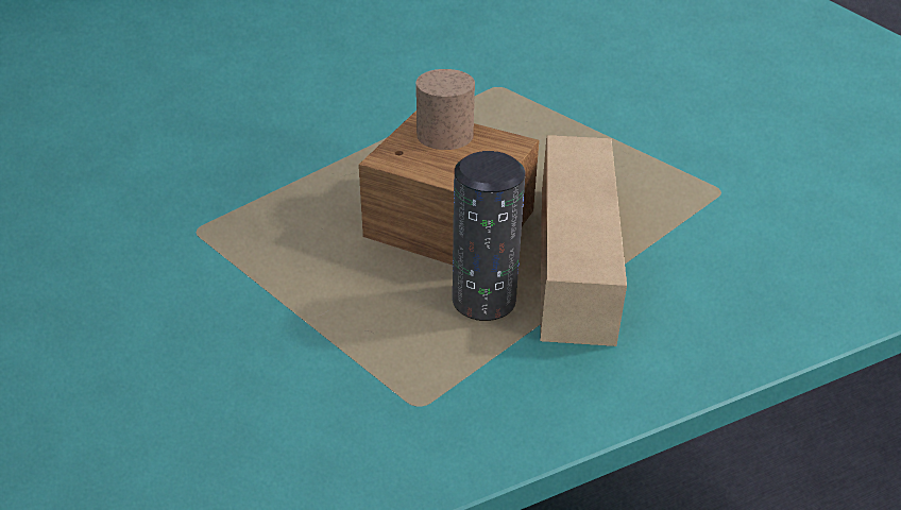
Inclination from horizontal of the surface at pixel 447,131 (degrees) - 90°
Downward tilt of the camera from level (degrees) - 38°
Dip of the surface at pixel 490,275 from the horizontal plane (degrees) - 90°
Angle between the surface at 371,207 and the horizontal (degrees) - 90°
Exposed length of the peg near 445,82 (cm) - 5.2 cm
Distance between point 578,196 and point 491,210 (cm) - 13.0 cm
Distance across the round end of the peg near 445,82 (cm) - 5.1 cm
